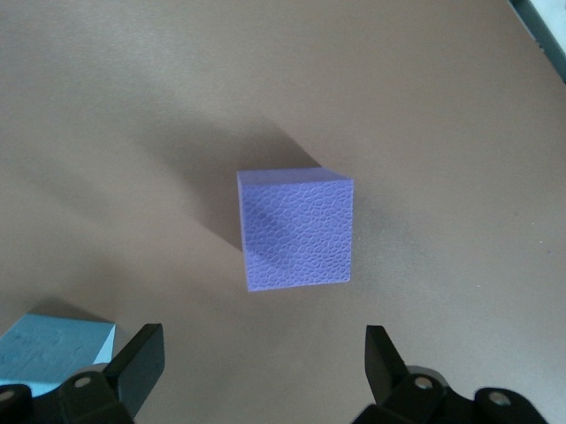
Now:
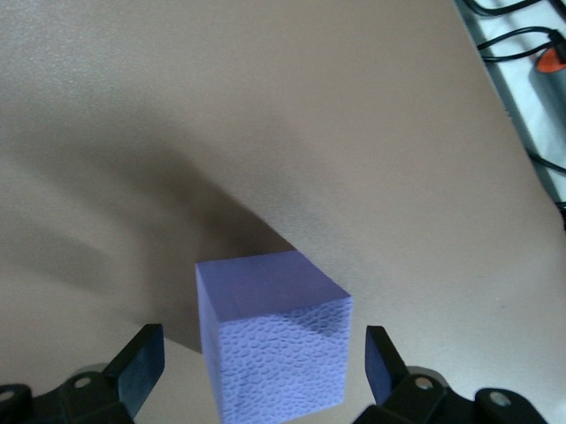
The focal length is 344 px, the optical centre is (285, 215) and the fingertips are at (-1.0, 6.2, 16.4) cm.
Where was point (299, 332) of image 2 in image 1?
[307, 204]
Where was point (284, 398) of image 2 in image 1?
[296, 264]
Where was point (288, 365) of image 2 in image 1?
[299, 233]
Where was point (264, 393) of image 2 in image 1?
[279, 255]
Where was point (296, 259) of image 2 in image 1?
[319, 169]
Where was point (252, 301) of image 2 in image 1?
[271, 180]
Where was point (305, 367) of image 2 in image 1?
[313, 238]
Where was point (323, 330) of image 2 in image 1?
[328, 207]
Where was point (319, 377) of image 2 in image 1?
[326, 251]
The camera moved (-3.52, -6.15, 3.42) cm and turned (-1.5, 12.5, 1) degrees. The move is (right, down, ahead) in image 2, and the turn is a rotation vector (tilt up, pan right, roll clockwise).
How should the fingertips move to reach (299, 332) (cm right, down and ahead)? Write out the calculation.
Same point in image 1: (307, 204)
Lens distortion: small
With the camera's turn undone = (307, 204) rotated by (1.5, -12.5, -1) degrees = (231, 195)
Disparity in y = 195 - 332 = -137 px
Pixels from centre = 195 - 215 = -20 px
Depth = (focal length * move down - pixels from centre * move ahead) / disparity = (344 * (-6.15) - (-20) * 3.42) / (-137) = (-2115.6 - (-68.4)) / (-137) = -2047.2 / (-137) = 14.9 cm
Right of the camera = (x - centre x) * depth / focal length = (299 - 285) * 14.9 / 344 = 0.6 cm
Down from the camera = (y - centre y) * depth / focal length = (332 - 215) * 14.9 / 344 = 5.1 cm
Offset = (right, down, depth) - fingertips = (0.6, 5.1, 14.9) - (-1.0, 6.2, 16.4) = (1.6, -1.1, -1.5) cm
Is that point where the fingertips would close? maybe
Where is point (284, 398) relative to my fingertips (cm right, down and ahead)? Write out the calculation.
Same point in image 1: (296, 264)
Lens distortion: small
With the camera's turn undone = (296, 264) rotated by (1.5, -12.5, -1) degrees = (221, 256)
Disparity in y = 256 - 398 = -142 px
Pixels from centre = 256 - 215 = 41 px
Depth = (focal length * move down - pixels from centre * move ahead) / disparity = (344 * (-6.15) - 41 * 3.42) / (-142) = (-2115.6 - 140.22) / (-142) = -2255.82 / (-142) = 15.9 cm
Right of the camera ~ -0.1 cm
Down from the camera ~ 8.6 cm
Offset = (right, down, depth) - fingertips = (-0.1, 8.6, 15.9) - (-1.0, 6.2, 16.4) = (0.9, 2.4, -0.5) cm
Is that point where the fingertips would close? no
